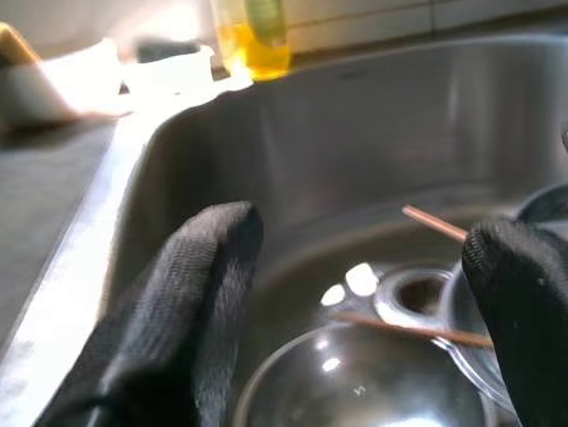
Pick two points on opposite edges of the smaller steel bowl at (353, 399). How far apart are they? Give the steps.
Real size ≈ 14.7 cm
Opposite edges: (240, 399), (486, 399)
Apparent size = 486 - 240 = 246 px
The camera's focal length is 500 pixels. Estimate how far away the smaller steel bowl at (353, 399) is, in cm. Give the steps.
Distance = focal length · real size / apparent size = 500 · 14.7 / 246 = 29.9 cm
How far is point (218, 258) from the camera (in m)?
0.073
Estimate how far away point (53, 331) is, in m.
0.174
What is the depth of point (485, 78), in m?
0.525
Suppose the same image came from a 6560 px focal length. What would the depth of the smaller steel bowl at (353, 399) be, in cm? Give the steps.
Distance = focal length · real size / apparent size = 6560 · 14.7 / 246 = 392.0 cm
